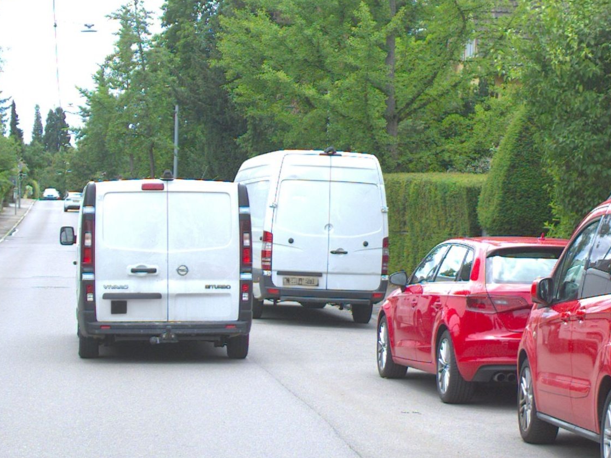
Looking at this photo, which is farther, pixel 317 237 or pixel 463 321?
pixel 317 237

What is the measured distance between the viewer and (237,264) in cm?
1929

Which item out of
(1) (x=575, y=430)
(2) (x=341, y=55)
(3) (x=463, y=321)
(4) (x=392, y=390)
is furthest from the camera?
(2) (x=341, y=55)

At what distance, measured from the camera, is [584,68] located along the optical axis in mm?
24904

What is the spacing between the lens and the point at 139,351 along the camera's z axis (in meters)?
21.0

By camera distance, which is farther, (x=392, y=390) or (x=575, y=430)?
(x=392, y=390)

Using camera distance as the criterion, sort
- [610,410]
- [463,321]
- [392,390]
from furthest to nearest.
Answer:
1. [392,390]
2. [463,321]
3. [610,410]

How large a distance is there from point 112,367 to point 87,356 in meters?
1.38

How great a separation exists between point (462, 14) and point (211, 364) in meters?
27.5

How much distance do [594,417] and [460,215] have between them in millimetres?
23533

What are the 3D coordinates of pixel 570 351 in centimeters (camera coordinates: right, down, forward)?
(166, 77, 1180)

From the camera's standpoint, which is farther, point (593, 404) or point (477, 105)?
point (477, 105)

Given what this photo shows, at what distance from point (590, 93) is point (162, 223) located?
806 centimetres

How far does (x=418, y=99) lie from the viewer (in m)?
46.9

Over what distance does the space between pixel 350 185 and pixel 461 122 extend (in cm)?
2270

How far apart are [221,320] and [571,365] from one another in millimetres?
7851

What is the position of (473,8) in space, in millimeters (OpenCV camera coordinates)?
(4106, -5354, 45978)

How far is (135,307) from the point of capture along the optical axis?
1926cm

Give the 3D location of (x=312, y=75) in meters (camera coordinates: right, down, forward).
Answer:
(0.16, -3.72, 45.71)

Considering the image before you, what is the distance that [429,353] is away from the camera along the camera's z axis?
16804 mm

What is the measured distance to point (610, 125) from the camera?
25217 mm

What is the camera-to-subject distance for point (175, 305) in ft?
62.3

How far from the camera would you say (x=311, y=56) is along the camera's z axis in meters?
45.6
